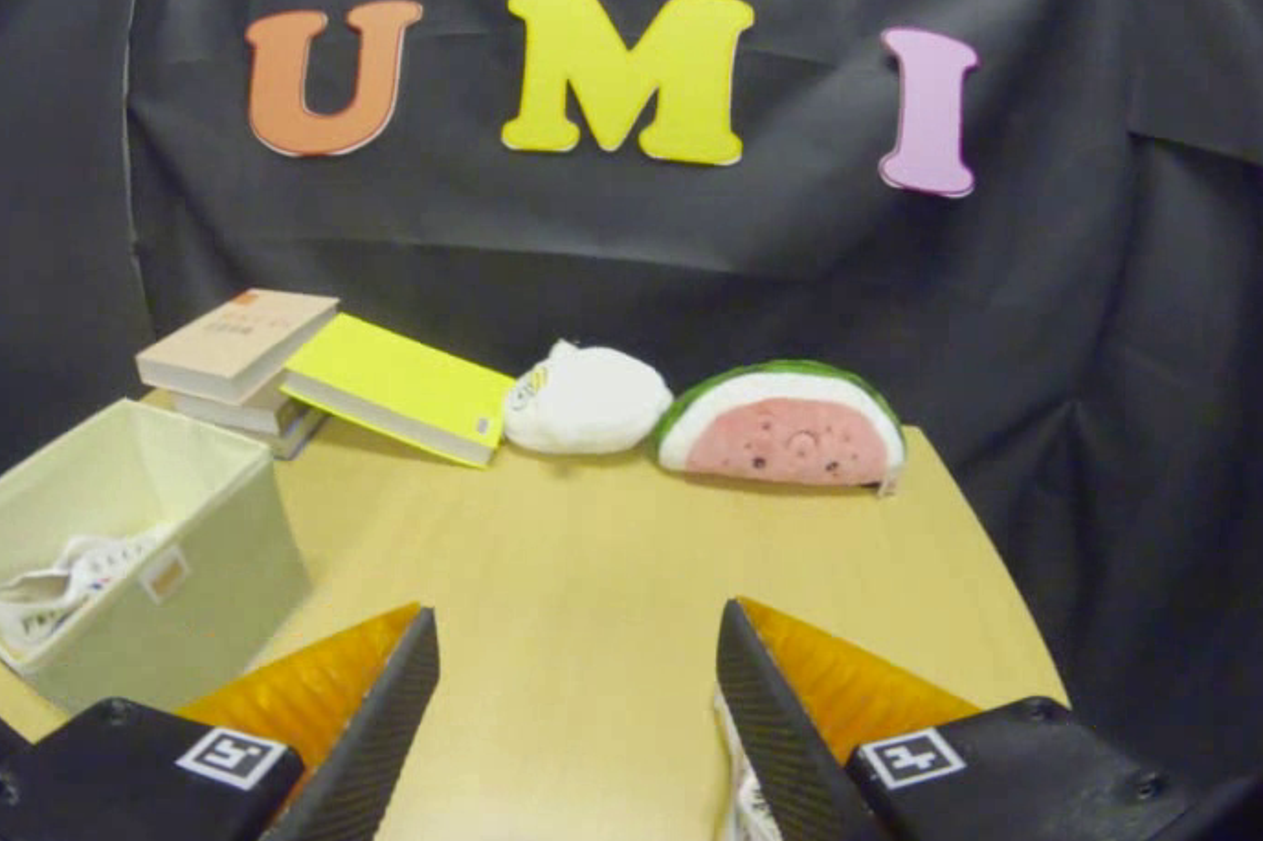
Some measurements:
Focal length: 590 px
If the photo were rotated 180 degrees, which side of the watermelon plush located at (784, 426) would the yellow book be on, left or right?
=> right
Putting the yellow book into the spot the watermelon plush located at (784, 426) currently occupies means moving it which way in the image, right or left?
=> right
